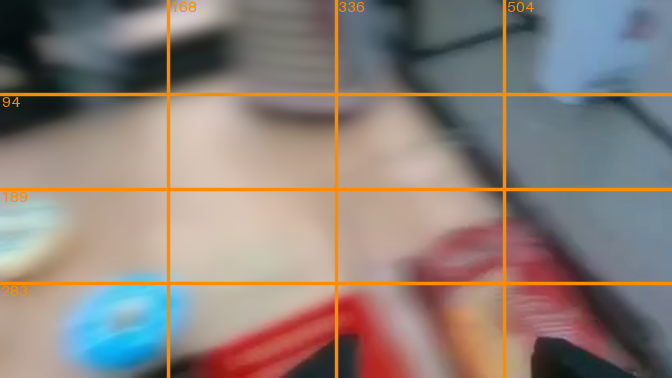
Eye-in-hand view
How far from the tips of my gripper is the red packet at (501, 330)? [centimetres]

25.9cm

